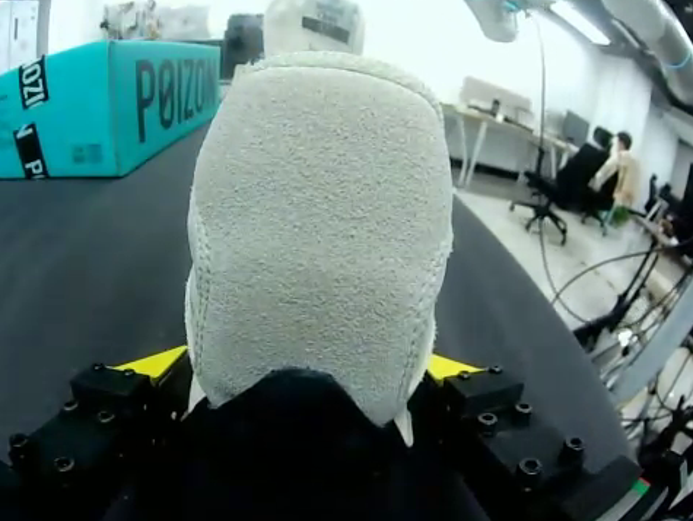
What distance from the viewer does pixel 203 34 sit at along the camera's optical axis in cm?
197.0

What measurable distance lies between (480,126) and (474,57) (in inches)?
31.79

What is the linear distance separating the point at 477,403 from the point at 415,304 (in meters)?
0.034

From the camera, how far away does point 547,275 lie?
1813 millimetres

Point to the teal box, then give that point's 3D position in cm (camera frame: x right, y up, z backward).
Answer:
(111,98), at (-23.2, 16.3, -21.1)

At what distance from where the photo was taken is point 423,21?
2373 mm

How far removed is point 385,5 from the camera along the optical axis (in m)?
2.240

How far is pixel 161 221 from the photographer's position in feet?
0.692

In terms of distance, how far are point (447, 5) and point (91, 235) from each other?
3608mm

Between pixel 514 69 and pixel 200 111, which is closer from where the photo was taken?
pixel 200 111

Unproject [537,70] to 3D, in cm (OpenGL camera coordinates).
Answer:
(251.4, 224.6, -275.8)

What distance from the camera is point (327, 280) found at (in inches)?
2.62

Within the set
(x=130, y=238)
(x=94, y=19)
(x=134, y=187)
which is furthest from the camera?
(x=94, y=19)

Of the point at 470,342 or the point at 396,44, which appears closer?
the point at 470,342

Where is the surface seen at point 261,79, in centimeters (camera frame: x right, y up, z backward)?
(-1.8, 4.0, -5.8)

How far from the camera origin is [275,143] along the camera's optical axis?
6.0cm

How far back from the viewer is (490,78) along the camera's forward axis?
9.118 ft
